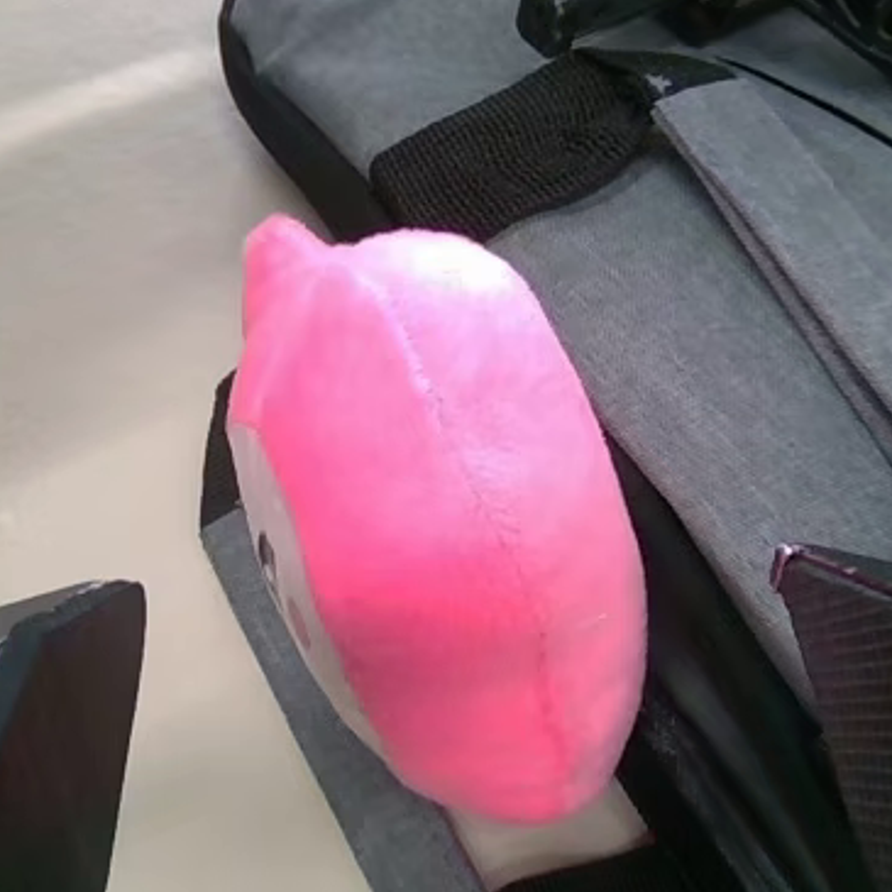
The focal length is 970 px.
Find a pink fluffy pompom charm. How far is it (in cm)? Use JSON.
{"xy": [438, 514], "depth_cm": 10.7}
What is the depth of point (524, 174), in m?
0.18
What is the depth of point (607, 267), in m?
0.17
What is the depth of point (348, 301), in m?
0.12
